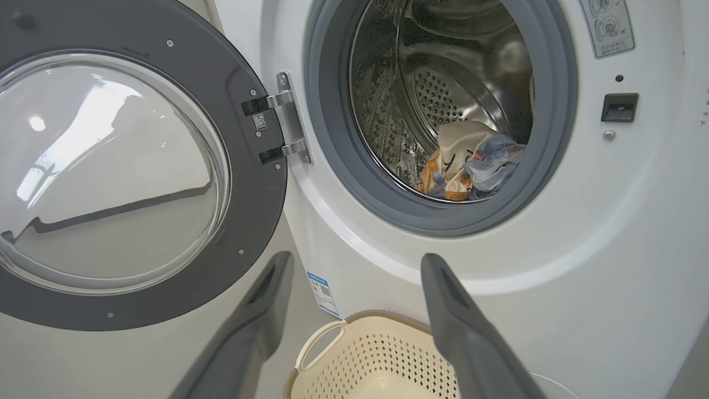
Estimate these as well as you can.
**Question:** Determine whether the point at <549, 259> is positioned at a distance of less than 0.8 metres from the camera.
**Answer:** yes

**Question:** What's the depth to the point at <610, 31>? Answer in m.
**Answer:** 0.228 metres

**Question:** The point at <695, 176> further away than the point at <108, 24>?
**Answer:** no

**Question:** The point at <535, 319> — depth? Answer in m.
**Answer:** 0.357 metres

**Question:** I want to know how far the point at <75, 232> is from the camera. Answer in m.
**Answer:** 0.391 metres

